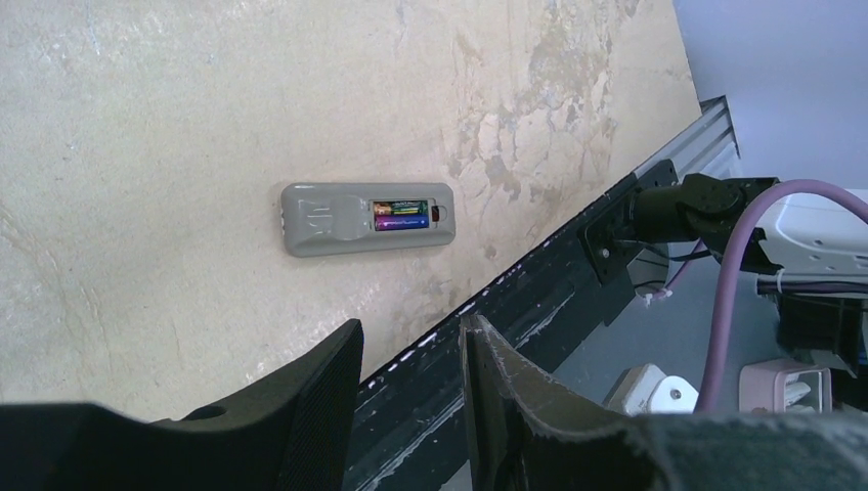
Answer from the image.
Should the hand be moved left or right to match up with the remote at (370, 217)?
Confirmed: left.
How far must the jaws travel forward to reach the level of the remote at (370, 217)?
5.5 in or so.
